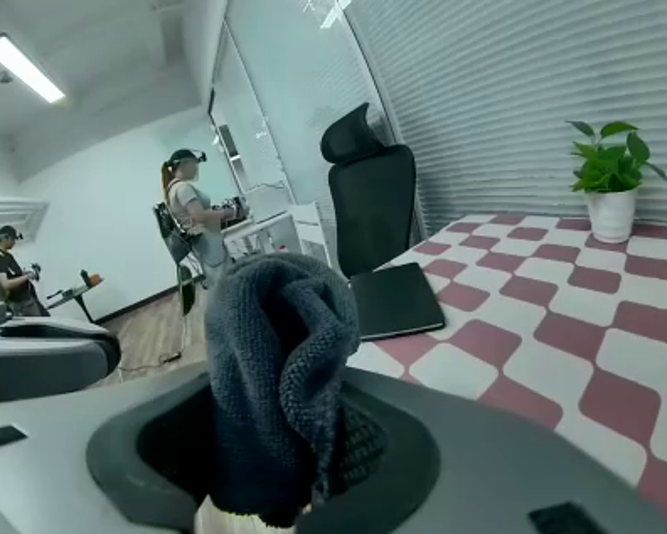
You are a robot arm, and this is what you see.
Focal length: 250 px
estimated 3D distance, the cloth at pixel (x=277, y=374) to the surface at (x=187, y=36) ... 3.70 meters
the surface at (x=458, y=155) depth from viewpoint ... 0.73 meters
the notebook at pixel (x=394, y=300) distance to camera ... 0.46 meters
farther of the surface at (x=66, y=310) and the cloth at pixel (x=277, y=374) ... The surface at (x=66, y=310)
